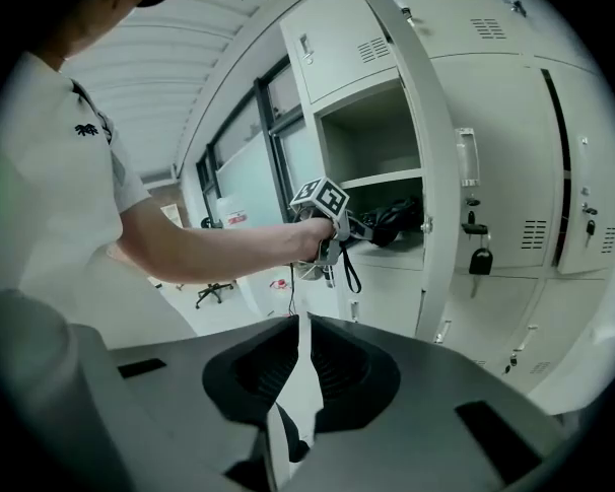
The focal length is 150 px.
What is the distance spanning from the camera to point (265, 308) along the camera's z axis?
1593 millimetres

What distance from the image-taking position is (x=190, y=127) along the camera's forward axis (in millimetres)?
1757

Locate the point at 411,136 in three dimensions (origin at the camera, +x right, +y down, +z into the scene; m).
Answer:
(0.436, -0.459, 0.485)

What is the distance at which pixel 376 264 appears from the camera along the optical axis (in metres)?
0.407

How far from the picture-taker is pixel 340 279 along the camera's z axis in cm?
50.4

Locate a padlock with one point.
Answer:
(480, 259)

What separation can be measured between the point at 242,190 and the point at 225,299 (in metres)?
1.681

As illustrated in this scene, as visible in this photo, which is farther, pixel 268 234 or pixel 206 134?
pixel 206 134

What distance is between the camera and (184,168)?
2.757 metres

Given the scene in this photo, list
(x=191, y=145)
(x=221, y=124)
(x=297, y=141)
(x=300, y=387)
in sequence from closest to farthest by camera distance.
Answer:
(x=300, y=387), (x=297, y=141), (x=221, y=124), (x=191, y=145)

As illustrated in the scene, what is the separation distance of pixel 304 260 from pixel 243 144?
214.7 cm

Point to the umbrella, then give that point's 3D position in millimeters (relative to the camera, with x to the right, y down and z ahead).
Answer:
(393, 222), at (223, -61, 365)

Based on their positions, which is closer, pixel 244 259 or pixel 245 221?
pixel 244 259

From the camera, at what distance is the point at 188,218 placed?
3464 millimetres

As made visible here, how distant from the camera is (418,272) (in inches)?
13.30

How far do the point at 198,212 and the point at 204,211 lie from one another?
0.469ft

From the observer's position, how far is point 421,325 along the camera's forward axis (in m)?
0.143

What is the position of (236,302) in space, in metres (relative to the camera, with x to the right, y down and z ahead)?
(-1.019, 0.825, 2.025)

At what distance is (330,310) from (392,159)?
1.184 metres
